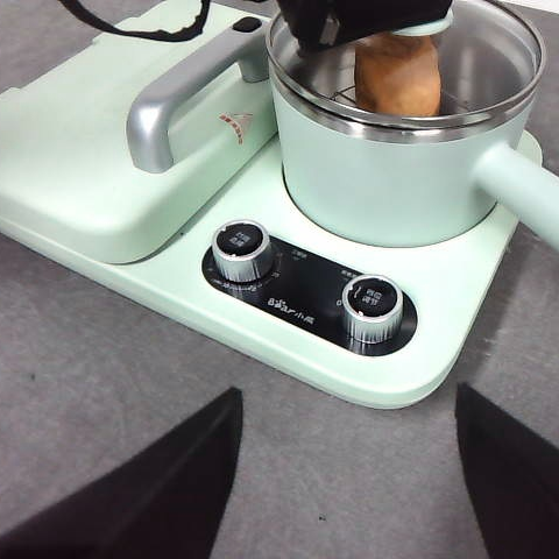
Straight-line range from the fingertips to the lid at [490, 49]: 11.6 inches.
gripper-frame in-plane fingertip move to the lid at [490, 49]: 3.7 inches right, 3.4 inches up.
